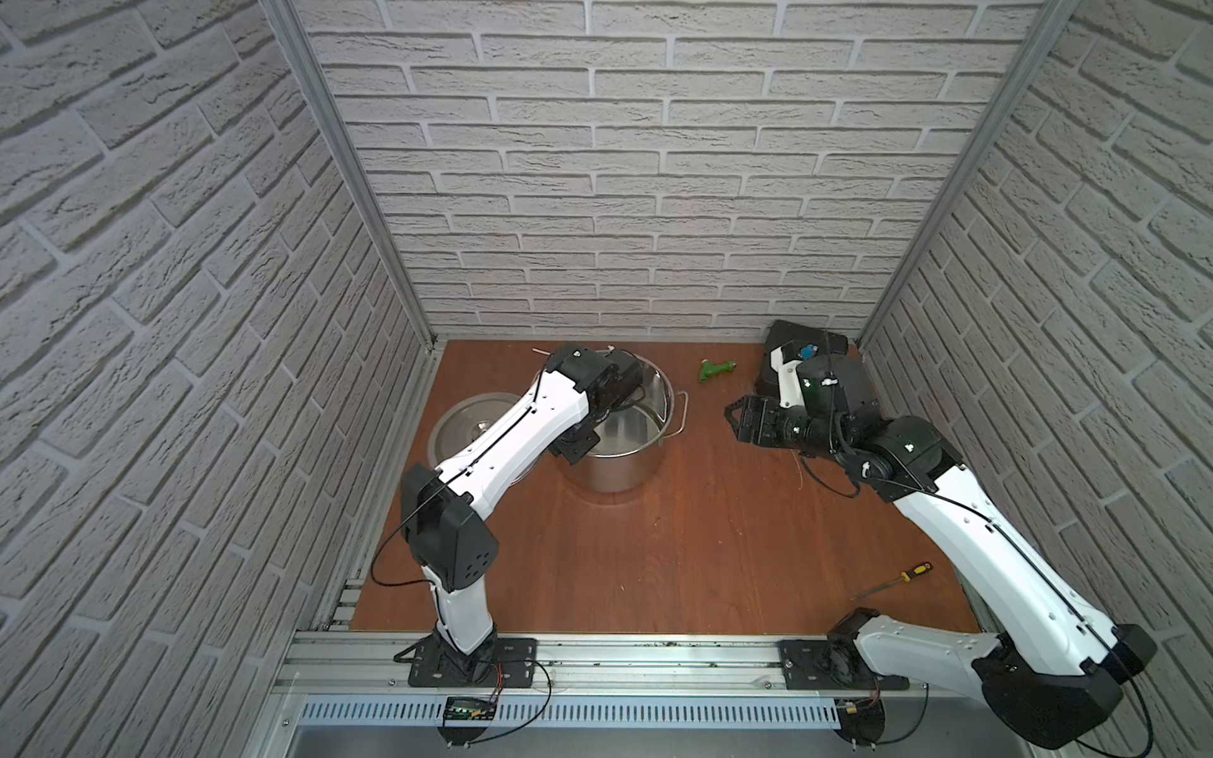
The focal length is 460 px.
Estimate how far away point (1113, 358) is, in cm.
62.5
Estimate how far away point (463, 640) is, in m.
0.61
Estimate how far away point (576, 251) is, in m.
1.06
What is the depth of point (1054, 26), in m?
0.71
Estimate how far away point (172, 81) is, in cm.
54.4
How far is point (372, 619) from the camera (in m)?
0.81
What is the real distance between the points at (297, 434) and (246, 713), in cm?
41.4
